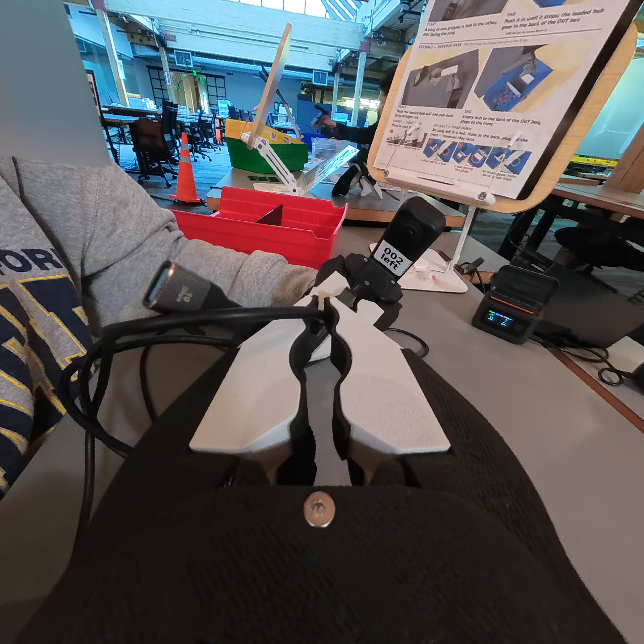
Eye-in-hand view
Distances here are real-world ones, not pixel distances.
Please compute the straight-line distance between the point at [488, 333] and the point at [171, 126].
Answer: 4.952 m
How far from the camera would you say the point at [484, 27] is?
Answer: 0.412 m
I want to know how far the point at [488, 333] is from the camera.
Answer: 0.413 m
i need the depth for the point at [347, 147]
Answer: 0.793 m
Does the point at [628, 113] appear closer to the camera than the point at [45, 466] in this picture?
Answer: no
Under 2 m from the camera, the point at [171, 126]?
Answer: no
